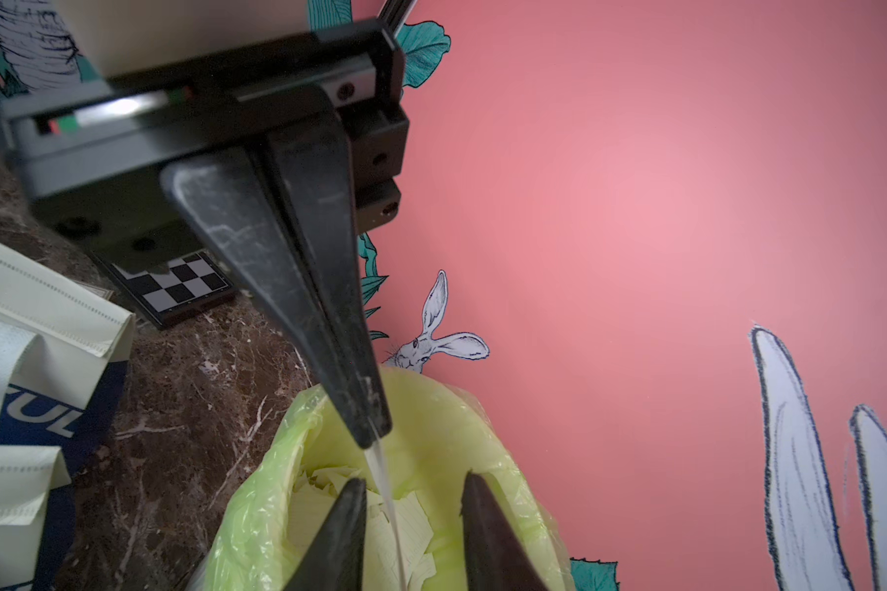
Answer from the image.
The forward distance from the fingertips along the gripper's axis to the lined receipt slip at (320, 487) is 19.6 cm.
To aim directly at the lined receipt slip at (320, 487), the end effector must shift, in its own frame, down.
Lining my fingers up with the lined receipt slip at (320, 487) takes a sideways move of 10.7 cm left.
